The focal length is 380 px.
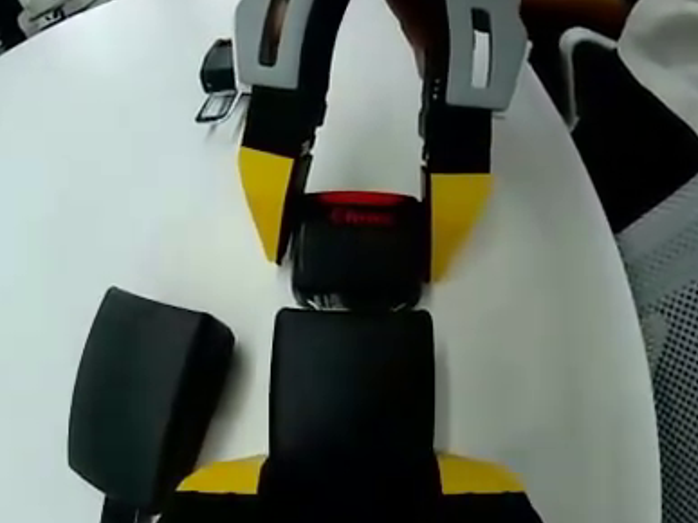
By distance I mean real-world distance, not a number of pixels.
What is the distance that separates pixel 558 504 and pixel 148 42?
0.46m

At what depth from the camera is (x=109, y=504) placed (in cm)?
10.6

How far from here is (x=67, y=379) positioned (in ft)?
0.45

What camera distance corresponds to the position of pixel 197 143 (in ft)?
0.68

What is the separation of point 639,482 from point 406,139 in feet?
0.69

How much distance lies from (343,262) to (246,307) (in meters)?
0.05

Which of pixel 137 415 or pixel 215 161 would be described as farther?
pixel 215 161

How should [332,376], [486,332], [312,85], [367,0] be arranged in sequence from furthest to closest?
[367,0] > [486,332] > [312,85] > [332,376]

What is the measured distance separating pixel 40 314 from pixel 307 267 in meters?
0.15

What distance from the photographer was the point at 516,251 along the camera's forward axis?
0.17 m

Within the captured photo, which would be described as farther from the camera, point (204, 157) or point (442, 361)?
point (204, 157)

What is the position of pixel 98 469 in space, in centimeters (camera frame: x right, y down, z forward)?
(-8.7, 7.2, 9.8)

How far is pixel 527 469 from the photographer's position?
119 mm

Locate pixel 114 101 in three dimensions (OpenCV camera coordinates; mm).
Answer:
(-185, -128, 243)

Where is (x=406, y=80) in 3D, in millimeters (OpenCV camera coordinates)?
(39, -123, 237)

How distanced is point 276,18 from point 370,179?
0.10 metres

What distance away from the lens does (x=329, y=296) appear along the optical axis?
0.14 m

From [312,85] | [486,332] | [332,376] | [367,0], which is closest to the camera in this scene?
[332,376]

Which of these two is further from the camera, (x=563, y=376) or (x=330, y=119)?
(x=330, y=119)

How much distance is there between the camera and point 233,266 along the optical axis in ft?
0.54

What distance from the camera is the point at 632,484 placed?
11.0 centimetres

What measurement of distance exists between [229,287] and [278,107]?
7.9cm

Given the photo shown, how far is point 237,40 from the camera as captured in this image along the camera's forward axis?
116 millimetres
